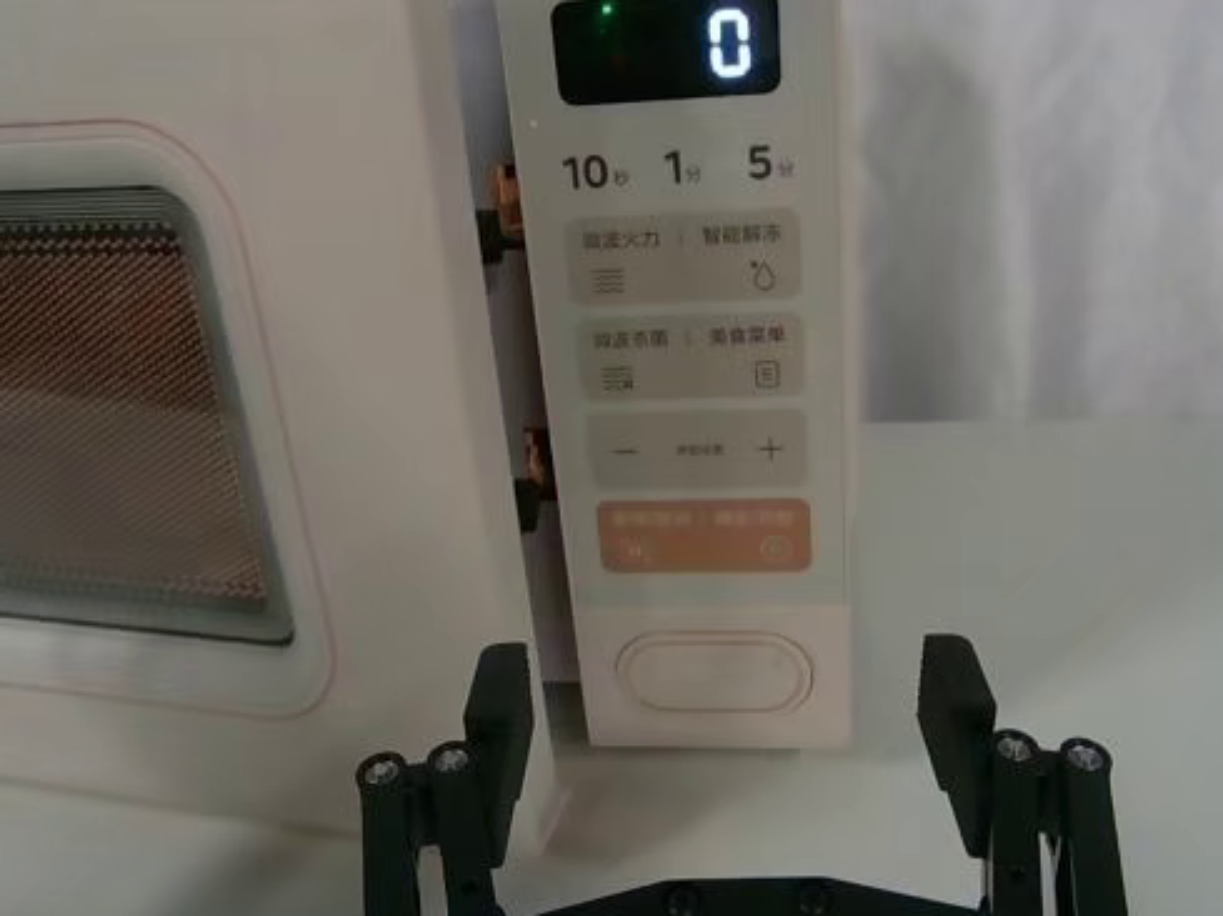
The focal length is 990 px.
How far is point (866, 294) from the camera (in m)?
0.598
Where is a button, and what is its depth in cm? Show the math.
Location: (671, 671)
Endpoints: (616, 671), (811, 671)
Apparent size = 811 − 616 = 195 px
Actual size ≈ 5.7 cm
Distance from the camera = focal length × actual size / apparent size = 990 × 5.7 / 195 = 28.9 cm
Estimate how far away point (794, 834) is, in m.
0.283
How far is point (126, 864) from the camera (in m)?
0.287
